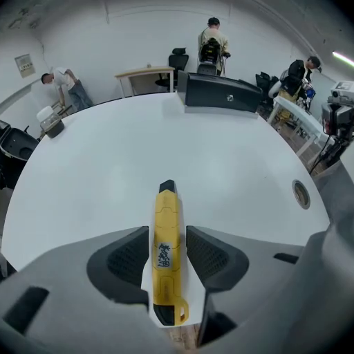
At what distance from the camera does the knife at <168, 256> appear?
9.4 centimeters from the camera.
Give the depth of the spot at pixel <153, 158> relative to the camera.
Maybe 17.0 centimeters.
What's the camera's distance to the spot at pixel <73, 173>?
It's about 14.5 centimeters away.
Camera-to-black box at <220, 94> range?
It's about 23.0 centimeters away.
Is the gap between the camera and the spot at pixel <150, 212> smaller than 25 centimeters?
Yep
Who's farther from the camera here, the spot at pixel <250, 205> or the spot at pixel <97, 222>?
It would be the spot at pixel <250, 205>.
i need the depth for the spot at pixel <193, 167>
Depth: 16.3 centimeters.
